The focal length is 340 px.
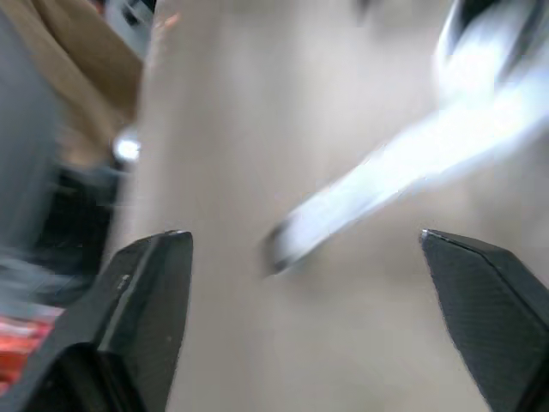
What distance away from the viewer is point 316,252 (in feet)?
0.45

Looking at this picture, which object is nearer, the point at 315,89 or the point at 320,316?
the point at 320,316

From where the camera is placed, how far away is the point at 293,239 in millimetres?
142

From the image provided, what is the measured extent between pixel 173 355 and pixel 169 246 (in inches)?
0.95

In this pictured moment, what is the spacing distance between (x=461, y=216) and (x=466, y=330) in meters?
0.06

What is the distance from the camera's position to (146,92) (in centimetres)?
22.6

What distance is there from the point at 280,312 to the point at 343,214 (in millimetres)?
48

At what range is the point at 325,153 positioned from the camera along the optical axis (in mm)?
162

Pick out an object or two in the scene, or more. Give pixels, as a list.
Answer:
- strap [386,180]

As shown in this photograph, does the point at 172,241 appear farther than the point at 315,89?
No

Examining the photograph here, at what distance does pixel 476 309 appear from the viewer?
0.244 ft

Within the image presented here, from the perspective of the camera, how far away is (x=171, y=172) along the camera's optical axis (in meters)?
0.18

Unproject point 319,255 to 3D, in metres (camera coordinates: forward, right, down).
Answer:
(0.135, 0.018, 0.020)

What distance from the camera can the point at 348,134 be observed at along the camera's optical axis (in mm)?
164

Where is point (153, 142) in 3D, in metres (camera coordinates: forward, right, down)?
(0.199, -0.072, -0.037)

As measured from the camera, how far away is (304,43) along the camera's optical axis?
20.4 cm

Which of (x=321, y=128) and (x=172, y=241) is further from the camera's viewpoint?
(x=321, y=128)

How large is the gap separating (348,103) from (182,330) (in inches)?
5.44
